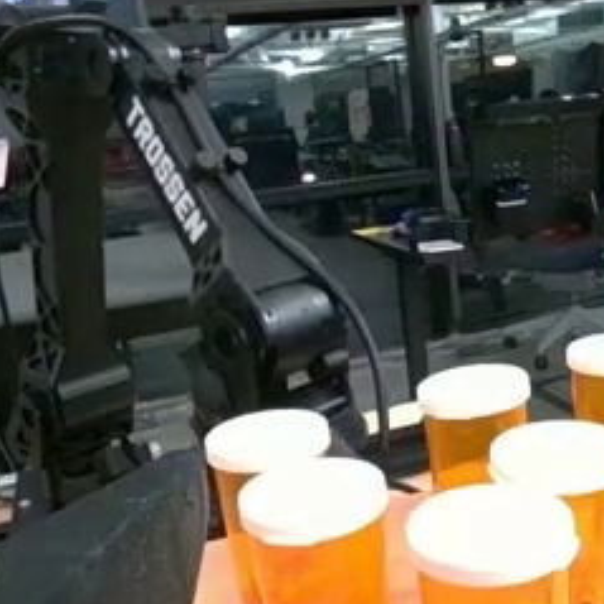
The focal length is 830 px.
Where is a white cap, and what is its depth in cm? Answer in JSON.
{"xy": [494, 539], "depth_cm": 21.8}
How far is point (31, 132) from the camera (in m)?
0.54
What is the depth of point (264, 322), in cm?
45.3
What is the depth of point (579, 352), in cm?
37.9
